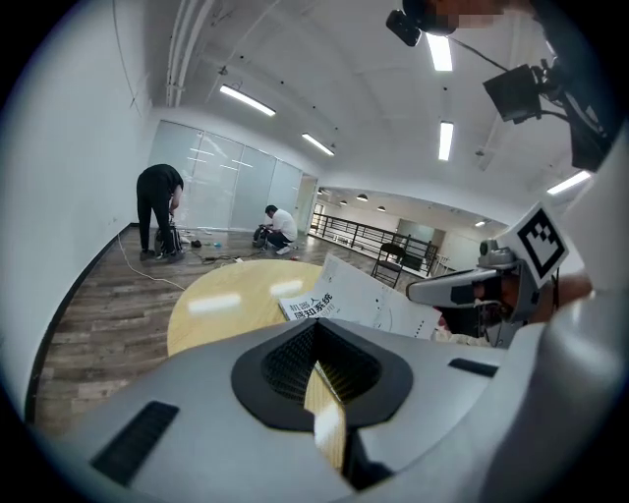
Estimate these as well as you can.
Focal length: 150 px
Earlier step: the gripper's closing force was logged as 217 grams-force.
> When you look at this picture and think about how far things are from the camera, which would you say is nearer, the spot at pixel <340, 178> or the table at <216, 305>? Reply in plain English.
It's the table at <216, 305>.
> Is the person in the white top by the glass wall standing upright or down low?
The person in the white top is down low, crouching or sitting near the floor.
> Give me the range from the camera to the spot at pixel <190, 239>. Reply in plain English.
It's 240 cm away.
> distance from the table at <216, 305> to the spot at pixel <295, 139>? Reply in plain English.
About 531 cm apart.
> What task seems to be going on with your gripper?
The gripper seems to be handling papers or a booklet at a table, though the exact goal isn't clear.
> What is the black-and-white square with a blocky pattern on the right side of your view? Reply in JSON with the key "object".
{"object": "fiducial marker"}
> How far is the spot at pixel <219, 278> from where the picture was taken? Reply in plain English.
Depth: 33 cm.
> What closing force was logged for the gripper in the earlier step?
217 grams-force
